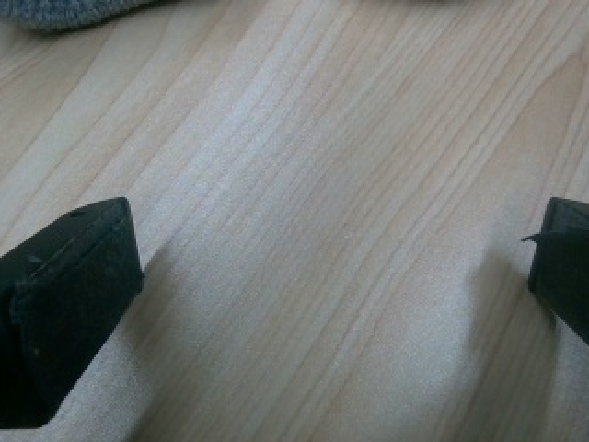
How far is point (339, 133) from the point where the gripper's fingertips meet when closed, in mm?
26

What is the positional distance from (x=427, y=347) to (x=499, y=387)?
0.017 meters

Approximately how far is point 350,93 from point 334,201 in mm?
36

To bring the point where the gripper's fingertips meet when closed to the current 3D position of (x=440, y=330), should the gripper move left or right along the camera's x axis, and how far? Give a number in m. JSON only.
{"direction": "right", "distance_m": 0.020}

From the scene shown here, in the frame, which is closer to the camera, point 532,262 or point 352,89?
point 532,262

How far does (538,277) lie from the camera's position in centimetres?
8.7

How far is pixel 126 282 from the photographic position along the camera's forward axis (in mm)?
80

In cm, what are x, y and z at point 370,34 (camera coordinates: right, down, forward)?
(2.4, -5.9, 12.6)

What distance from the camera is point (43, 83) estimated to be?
4.74 inches

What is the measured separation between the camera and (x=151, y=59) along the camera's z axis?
123 mm

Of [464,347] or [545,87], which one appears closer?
[464,347]

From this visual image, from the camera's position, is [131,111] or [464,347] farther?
[131,111]

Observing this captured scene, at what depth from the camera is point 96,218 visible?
75 millimetres

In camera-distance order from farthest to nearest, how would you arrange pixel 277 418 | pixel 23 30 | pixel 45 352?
pixel 23 30 → pixel 277 418 → pixel 45 352

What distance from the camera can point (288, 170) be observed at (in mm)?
107

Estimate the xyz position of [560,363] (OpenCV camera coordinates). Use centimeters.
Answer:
(6.0, 3.2, 8.7)

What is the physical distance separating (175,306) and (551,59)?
131mm

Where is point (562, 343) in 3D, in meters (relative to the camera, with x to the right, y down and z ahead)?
(0.062, 0.028, 0.089)

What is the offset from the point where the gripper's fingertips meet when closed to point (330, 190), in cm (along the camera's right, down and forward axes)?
(-0.4, -1.0, -0.6)

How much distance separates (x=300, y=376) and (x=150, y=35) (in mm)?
111

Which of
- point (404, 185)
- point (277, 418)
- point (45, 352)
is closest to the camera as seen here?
point (45, 352)

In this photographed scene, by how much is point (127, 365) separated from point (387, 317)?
60mm

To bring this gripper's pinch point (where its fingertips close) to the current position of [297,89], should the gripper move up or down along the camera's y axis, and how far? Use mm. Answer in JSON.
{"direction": "up", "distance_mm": 41}

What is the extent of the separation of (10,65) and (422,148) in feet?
0.412

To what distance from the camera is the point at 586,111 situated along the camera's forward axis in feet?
0.371

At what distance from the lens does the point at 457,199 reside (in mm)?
103

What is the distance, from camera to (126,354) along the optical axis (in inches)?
3.57
